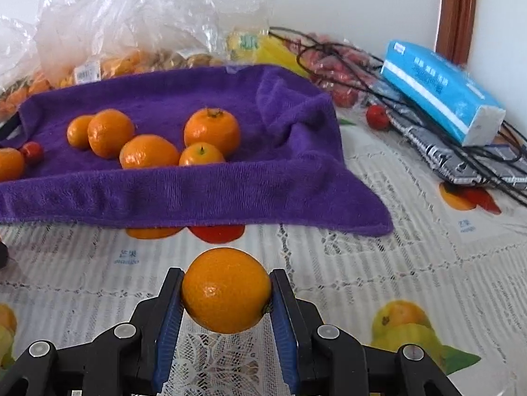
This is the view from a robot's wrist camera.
To keep the blue tissue pack from colliding with the orange near (225,285), which sideways direction in the image should it not be moved, right or left?
Answer: Left
Numbering the items starting from the image's right edge, which gets number 1, the orange near (225,285) or the blue tissue pack?
Answer: The blue tissue pack
A puck slides from the red fruit near (375,113) horizontally toward the left border of the image. Will it go over the image's central vertical line?
Answer: Yes
Suppose we store range-from-camera for the orange near (225,285) and the blue tissue pack. Which gets the maximum of the two ranges, the blue tissue pack or the orange near (225,285)?
Answer: The blue tissue pack
Which wording, farther from or closer to, turns 'the red fruit near (375,113) is ___ the lens than the orange near (225,285)' into an incorrect statement?
Answer: Closer to
